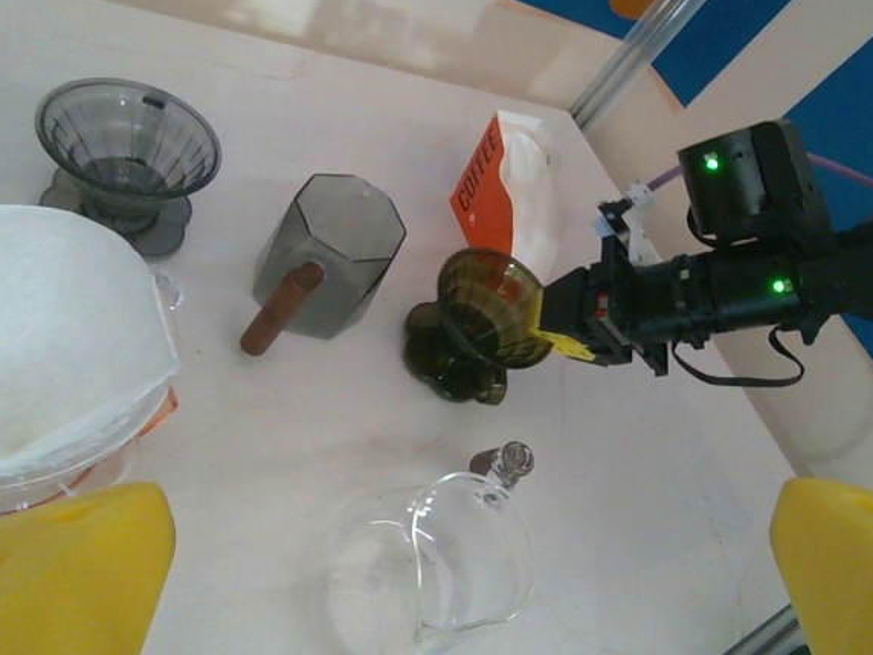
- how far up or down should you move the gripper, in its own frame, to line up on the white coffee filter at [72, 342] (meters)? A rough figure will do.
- The gripper's vertical error to the white coffee filter at [72, 342], expressed in its own frame, is 0.05 meters down.
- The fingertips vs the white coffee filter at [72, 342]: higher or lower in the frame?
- The fingertips are lower in the frame.
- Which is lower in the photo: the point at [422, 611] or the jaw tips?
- In the photo, the point at [422, 611] appears lower than the jaw tips.
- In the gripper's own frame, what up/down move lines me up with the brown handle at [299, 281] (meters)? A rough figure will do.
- For the arm to point straight at the brown handle at [299, 281], its up/down shift in the tool frame is 0.08 meters down.
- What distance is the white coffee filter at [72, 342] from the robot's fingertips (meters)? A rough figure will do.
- About 0.21 meters from the white coffee filter at [72, 342].
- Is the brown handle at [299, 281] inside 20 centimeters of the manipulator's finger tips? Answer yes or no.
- no
